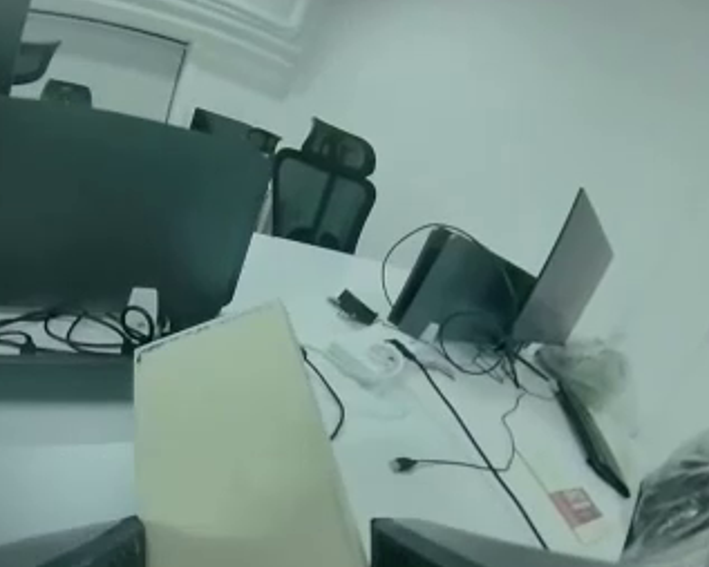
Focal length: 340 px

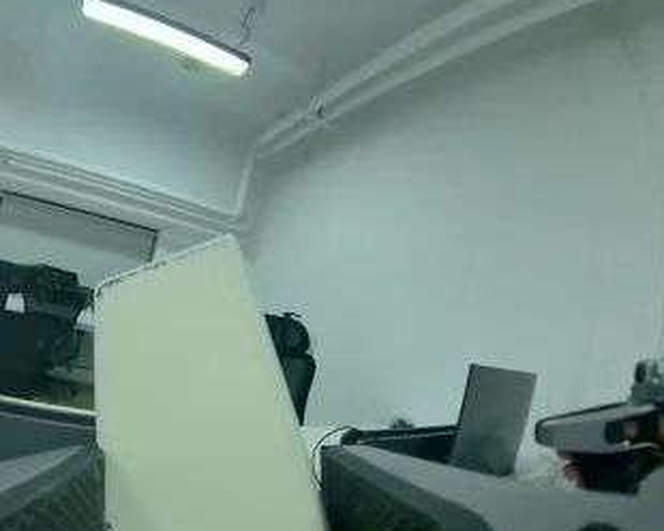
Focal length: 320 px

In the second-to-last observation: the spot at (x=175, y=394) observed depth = 8.8 cm
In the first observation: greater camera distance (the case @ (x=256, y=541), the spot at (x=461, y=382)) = The spot at (x=461, y=382)
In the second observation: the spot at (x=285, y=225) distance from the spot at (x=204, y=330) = 314.6 cm
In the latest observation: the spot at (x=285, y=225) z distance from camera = 318.0 cm
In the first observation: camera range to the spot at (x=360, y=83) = 254.2 cm
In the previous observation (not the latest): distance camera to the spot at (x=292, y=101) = 318.9 cm
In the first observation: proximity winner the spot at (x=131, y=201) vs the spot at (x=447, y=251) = The spot at (x=131, y=201)
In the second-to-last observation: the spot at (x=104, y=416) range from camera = 21.3 cm
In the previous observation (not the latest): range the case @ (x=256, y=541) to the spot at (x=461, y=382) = 71.9 cm
